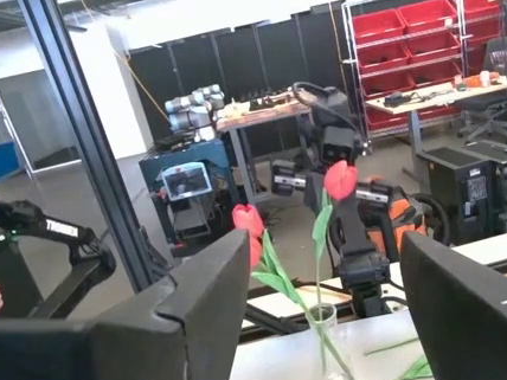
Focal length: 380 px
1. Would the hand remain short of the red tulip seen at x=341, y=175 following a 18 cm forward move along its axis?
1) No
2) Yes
2
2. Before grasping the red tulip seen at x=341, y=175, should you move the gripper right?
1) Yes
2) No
1
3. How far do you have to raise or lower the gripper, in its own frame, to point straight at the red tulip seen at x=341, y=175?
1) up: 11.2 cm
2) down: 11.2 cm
2
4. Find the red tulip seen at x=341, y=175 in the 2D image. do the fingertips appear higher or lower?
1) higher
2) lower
2
